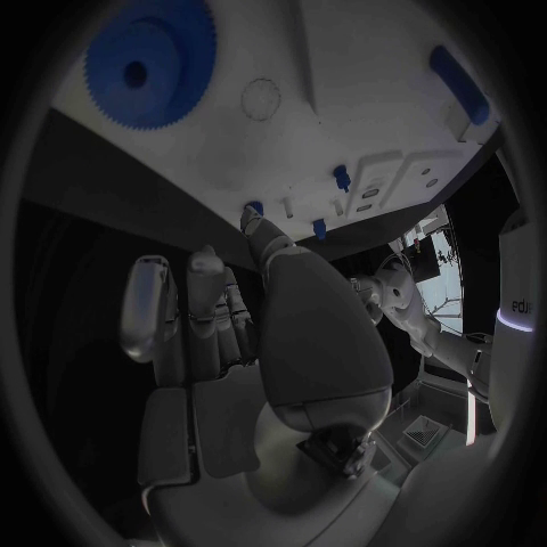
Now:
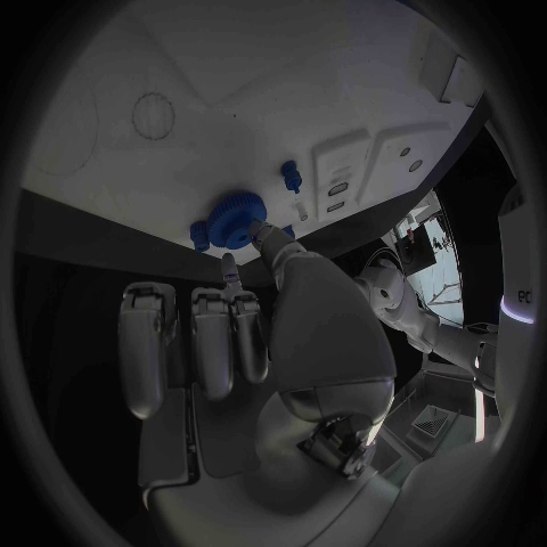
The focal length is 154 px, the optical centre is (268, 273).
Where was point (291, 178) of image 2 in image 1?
[343, 179]
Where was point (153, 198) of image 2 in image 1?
[225, 172]
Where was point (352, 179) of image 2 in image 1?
[382, 187]
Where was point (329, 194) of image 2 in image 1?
[363, 196]
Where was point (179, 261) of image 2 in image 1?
[218, 239]
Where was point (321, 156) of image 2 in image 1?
[367, 167]
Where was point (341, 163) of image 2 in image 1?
[378, 174]
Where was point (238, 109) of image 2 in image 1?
[324, 120]
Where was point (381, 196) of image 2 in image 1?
[400, 204]
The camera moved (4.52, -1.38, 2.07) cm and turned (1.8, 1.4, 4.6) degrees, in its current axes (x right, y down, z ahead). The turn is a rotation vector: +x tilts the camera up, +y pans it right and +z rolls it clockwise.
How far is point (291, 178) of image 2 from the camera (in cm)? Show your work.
Match in image 1: (343, 179)
Lens distortion: too large to triangulate
Estimated depth ≈ 11.1 cm
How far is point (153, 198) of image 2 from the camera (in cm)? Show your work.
Match in image 1: (225, 172)
Lens distortion: too large to triangulate
Estimated depth ≈ 9.3 cm
